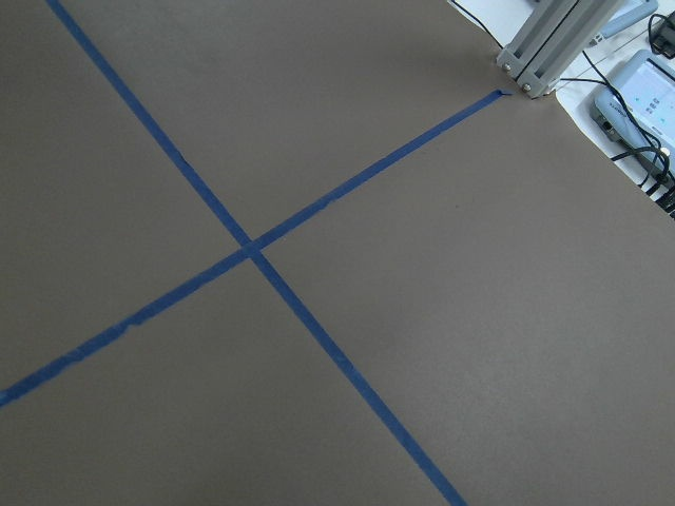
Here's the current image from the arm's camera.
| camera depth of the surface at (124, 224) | 36.2 cm |
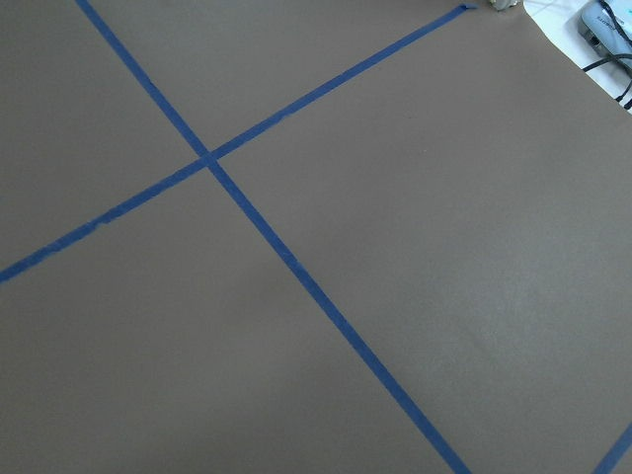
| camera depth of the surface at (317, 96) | 44.0 cm |
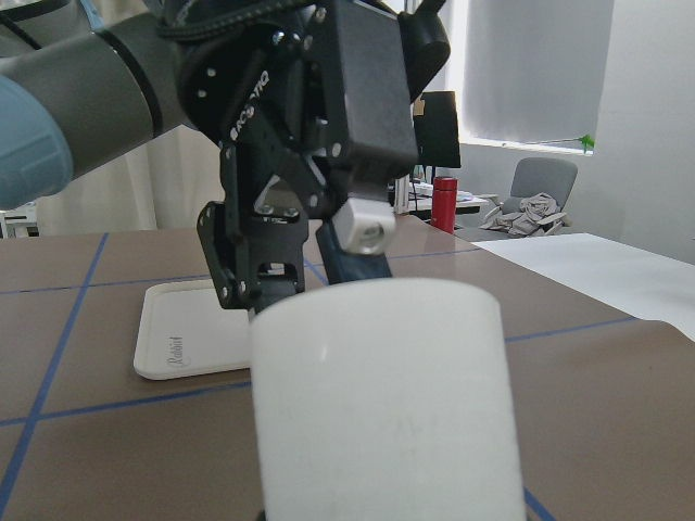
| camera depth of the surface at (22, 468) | 42.8 cm |
